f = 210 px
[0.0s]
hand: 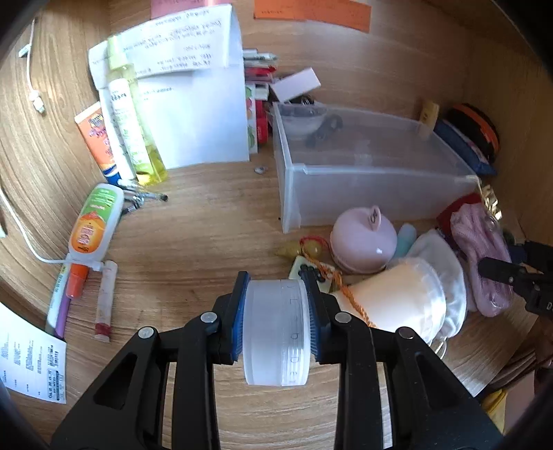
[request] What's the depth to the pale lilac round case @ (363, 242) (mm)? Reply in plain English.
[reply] Maybe 159 millimeters.
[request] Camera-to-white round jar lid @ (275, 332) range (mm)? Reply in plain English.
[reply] Looks like 78 millimeters.
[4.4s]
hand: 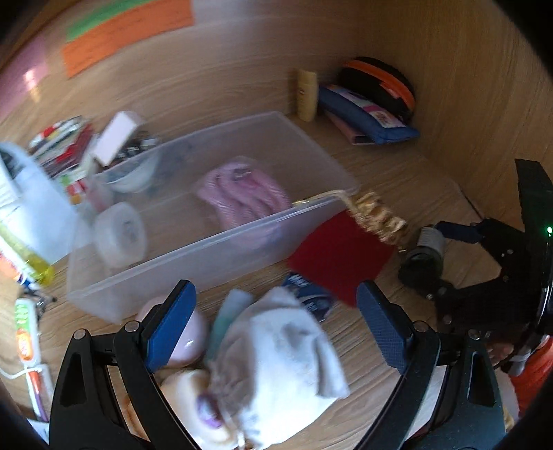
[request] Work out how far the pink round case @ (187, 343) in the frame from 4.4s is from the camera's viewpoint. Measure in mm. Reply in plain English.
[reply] Somewhere near 133 millimeters.
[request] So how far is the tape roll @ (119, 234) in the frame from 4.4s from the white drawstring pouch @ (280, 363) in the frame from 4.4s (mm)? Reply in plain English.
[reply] approx 182 millimeters
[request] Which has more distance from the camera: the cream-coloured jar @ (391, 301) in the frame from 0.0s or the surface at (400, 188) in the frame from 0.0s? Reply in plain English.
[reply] The surface at (400, 188) in the frame from 0.0s is deeper.
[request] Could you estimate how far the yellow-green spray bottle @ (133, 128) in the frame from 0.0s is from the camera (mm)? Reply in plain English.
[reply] I'd estimate 194 millimeters.
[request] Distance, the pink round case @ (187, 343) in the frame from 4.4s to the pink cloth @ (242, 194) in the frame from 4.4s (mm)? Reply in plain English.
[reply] Estimated: 156 millimeters.
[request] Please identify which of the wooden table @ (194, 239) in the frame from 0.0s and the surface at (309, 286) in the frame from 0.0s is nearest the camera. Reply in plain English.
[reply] It's the surface at (309, 286) in the frame from 0.0s.
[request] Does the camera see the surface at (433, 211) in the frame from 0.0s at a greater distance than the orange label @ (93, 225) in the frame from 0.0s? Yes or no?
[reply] Yes.
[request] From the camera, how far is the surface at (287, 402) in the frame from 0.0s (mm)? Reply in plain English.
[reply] The camera is 111 millimeters from the surface at (287, 402) in the frame from 0.0s.
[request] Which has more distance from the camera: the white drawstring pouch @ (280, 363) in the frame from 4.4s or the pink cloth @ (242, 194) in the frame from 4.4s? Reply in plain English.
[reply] It would be the pink cloth.
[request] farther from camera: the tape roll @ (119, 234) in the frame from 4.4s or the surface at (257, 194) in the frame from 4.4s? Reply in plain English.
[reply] My answer is the surface at (257, 194) in the frame from 4.4s.
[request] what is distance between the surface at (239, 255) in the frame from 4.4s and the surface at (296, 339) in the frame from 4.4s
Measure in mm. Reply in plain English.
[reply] About 77 millimeters.
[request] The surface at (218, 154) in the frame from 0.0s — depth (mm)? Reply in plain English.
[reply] The camera is 284 millimeters from the surface at (218, 154) in the frame from 0.0s.
